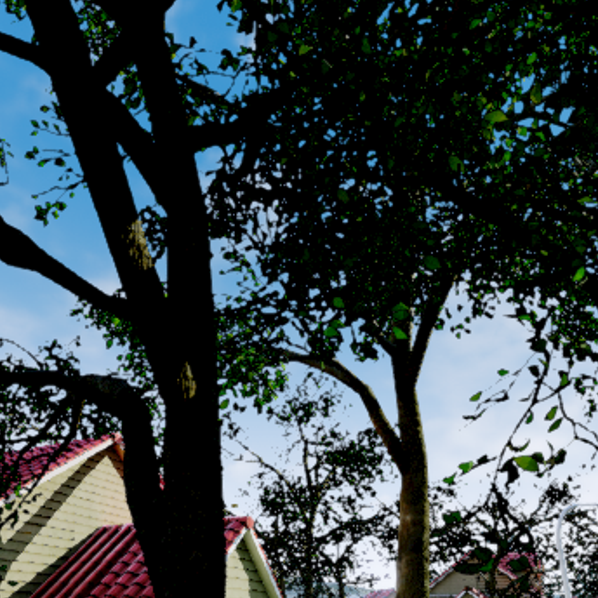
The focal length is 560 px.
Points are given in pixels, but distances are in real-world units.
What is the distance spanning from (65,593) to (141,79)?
13.0 m

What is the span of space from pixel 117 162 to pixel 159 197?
145 cm

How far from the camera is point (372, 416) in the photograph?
19671mm

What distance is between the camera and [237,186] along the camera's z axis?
6.73m

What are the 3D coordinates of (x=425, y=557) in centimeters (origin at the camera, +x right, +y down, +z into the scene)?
(393, 816, 1686)

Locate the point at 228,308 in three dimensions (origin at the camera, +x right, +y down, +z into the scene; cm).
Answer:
(-197, 35, 1515)

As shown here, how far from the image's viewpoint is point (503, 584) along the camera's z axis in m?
40.9

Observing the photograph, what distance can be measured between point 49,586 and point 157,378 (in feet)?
43.8

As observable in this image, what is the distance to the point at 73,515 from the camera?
14.9m

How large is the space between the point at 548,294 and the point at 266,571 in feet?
36.5

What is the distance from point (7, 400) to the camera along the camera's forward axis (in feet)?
27.7

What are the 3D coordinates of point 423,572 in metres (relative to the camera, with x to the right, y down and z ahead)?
(3.82, 8.52, 16.53)

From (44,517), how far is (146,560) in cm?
1341

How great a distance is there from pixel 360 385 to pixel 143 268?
703 inches

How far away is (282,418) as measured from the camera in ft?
136

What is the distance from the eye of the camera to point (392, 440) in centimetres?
1902

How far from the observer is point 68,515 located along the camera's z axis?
48.5ft

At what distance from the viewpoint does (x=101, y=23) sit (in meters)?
20.0
